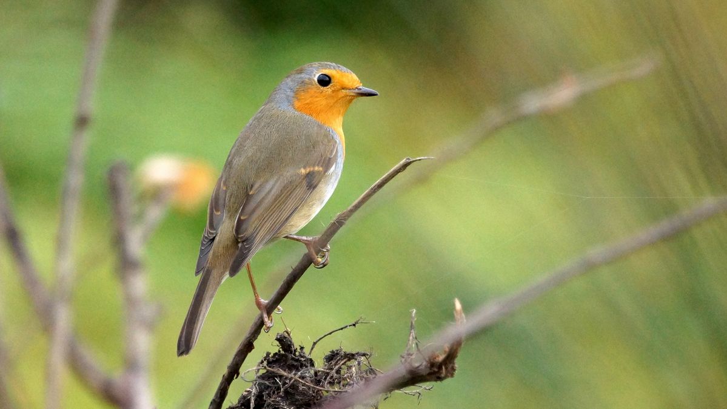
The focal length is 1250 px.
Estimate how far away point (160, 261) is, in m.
0.703
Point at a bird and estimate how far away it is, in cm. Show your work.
Position in the image: (274, 182)
Edges: (179, 354), (338, 66)
Apparent span = √((338 - 179)² + (354 - 66)²) = 329 px
Actual span ≈ 13.0 cm
Depth = focal length × actual span / apparent span = 1250 × 13.0 / 329 = 49.4 cm
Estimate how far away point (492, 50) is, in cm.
42.9
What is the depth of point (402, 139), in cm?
55.8
